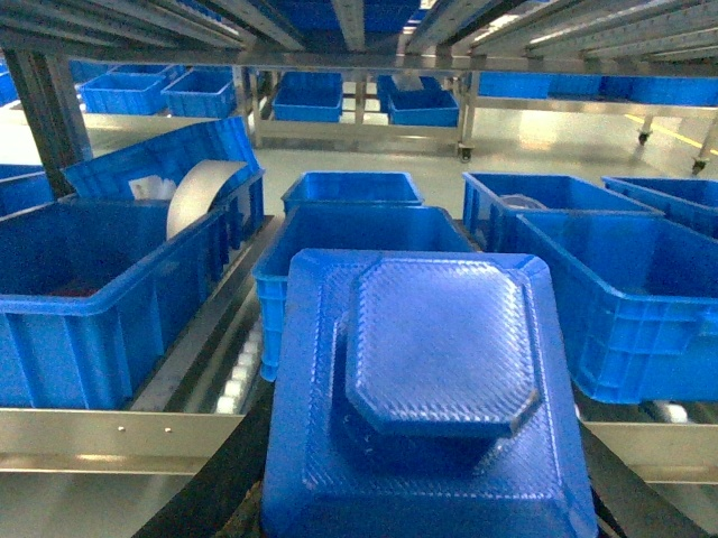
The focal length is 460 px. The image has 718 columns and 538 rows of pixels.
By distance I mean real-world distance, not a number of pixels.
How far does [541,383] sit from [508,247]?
960mm

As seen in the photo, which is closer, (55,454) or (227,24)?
(55,454)

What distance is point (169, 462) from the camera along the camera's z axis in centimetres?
56.1

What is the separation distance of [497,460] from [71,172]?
1.088 meters

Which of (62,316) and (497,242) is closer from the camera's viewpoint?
(62,316)

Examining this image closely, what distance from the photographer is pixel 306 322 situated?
66 millimetres

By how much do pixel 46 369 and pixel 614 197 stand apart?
122.3cm

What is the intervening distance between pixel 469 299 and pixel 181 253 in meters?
0.706

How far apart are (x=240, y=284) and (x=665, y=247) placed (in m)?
0.868

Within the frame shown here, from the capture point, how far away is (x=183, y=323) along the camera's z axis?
731mm

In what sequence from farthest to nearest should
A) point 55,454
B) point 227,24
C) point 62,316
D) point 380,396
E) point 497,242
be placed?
1. point 497,242
2. point 227,24
3. point 55,454
4. point 62,316
5. point 380,396

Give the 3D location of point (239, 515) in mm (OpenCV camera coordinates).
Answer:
(-17, 32, 61)

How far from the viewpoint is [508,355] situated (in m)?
0.064

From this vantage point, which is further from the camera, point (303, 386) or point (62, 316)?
point (62, 316)

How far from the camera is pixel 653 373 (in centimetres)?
58.7

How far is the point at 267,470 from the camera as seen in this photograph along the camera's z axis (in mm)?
62

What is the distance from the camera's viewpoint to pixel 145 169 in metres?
0.939

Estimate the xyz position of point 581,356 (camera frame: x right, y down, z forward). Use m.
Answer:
(0.294, 0.106, 0.627)

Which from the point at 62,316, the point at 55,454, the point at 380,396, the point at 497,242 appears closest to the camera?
the point at 380,396

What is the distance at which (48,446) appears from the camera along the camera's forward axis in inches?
21.30

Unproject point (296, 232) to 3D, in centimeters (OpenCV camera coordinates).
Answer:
(-14.5, -9.7, 90.8)

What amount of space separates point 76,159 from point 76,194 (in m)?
0.180

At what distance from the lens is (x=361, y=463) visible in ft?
0.199
